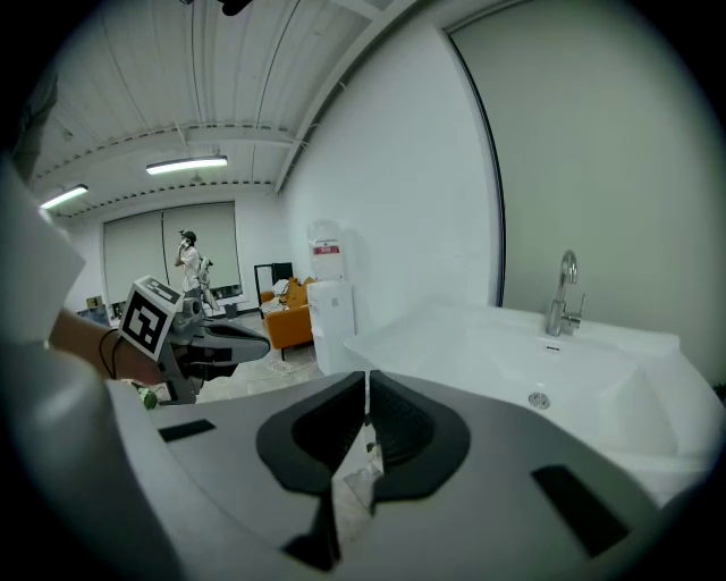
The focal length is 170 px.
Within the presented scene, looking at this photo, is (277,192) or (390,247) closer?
(390,247)

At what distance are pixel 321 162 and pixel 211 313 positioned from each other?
3774mm

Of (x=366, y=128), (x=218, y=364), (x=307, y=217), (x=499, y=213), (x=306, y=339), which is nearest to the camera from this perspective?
(x=218, y=364)

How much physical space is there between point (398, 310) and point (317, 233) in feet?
2.646

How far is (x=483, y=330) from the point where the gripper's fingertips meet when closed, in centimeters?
62.5

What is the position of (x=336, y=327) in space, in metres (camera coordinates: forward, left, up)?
(1.315, 0.230, -0.300)

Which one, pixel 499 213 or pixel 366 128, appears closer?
pixel 499 213

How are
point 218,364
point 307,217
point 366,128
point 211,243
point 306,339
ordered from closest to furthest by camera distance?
1. point 218,364
2. point 366,128
3. point 306,339
4. point 307,217
5. point 211,243

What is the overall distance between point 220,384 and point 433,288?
2005 millimetres

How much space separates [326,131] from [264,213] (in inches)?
105.09

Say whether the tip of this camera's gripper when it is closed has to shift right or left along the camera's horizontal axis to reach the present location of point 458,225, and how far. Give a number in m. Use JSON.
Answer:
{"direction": "right", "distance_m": 0.391}

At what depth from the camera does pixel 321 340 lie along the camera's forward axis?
4.361 ft

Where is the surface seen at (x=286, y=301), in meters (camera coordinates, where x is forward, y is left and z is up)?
(2.572, 1.254, -0.194)

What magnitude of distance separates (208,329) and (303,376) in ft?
5.045

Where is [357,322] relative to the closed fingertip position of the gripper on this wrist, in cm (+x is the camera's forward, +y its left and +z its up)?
(132.0, 5.9, -23.2)

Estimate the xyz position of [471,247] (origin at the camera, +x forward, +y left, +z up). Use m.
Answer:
(0.610, -0.418, 0.163)

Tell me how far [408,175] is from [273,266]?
120.88 inches

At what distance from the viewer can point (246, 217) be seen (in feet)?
10.453

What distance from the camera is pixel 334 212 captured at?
149.1 cm

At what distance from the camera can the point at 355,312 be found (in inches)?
56.36

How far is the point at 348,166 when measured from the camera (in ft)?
3.920

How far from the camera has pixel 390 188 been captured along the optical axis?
901mm

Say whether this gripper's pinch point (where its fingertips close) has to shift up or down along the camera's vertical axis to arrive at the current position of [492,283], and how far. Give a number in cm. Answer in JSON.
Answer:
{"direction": "up", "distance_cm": 7.7}

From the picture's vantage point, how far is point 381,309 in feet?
3.739

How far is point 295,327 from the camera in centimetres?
173.0

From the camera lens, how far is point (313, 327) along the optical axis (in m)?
1.413

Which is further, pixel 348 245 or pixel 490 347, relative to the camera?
pixel 348 245
